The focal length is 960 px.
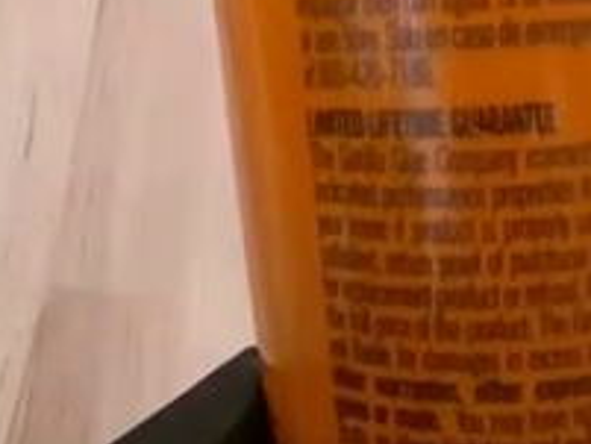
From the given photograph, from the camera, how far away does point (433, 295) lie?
0.247ft

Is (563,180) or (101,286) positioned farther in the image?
(101,286)

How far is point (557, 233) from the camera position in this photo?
7.3 cm

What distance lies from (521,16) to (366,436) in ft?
0.12

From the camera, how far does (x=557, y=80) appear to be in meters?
0.07

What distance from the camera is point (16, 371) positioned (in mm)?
316

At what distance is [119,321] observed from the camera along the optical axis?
32.5cm

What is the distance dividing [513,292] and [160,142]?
0.28 metres

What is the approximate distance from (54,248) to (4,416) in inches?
2.19

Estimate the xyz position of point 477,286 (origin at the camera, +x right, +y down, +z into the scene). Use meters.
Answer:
(0.015, 0.005, 0.074)

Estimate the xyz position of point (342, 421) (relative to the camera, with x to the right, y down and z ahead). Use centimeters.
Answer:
(0.4, 1.7, 8.2)

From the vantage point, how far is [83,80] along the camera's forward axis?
343 millimetres

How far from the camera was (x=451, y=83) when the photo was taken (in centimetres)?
7.2

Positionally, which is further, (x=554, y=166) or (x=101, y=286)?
(x=101, y=286)

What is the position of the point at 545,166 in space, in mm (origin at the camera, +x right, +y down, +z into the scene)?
(20, -4, 72)

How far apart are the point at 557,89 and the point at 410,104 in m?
0.01

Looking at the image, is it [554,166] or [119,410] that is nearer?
[554,166]

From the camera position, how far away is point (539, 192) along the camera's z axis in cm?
7.3

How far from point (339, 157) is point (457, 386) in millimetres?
21

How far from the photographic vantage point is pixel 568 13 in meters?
0.07
